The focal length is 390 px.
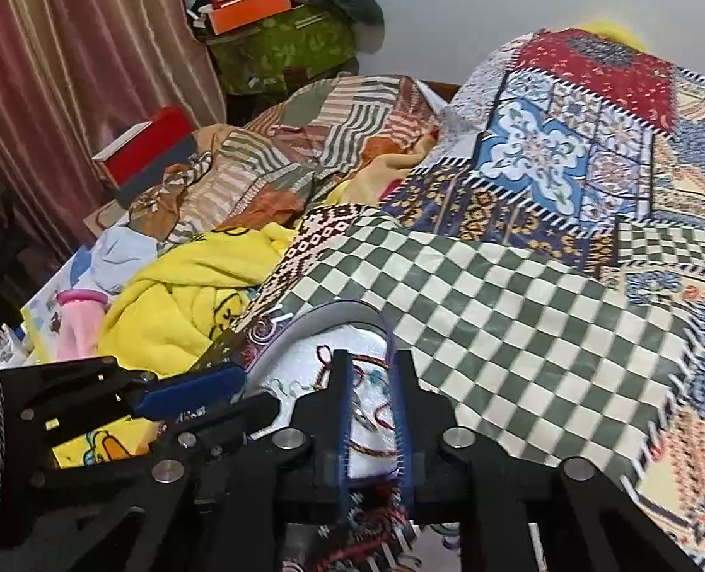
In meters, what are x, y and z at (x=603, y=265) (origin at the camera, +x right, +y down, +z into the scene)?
(0.218, -0.015, 0.289)

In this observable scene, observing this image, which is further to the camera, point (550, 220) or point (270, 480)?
point (550, 220)

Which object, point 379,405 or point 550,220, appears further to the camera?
point 550,220

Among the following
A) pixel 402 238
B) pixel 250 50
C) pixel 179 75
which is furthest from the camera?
pixel 179 75

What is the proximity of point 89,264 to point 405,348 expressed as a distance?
0.721 metres

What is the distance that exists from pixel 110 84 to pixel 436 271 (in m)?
1.609

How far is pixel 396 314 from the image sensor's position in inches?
9.31

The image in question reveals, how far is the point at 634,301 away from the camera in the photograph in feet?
0.575

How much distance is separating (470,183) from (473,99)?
0.500ft

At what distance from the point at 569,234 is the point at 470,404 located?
238 millimetres

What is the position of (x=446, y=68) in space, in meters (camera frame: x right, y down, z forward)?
(0.353, -0.824, 1.290)

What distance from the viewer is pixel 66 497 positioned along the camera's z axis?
7.9 centimetres

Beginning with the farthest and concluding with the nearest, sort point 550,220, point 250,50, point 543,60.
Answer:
1. point 250,50
2. point 543,60
3. point 550,220

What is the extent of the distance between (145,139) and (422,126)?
705 millimetres

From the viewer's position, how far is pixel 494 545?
4.8 cm

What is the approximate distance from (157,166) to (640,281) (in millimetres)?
1045

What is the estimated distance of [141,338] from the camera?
34.4cm

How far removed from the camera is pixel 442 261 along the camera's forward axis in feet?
0.786

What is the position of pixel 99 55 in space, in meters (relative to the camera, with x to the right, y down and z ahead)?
(-1.012, -0.890, 1.098)

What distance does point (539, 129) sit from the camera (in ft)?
1.219

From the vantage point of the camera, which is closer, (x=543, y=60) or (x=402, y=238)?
(x=402, y=238)

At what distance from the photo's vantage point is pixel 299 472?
0.073 m

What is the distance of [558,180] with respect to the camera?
35.9cm
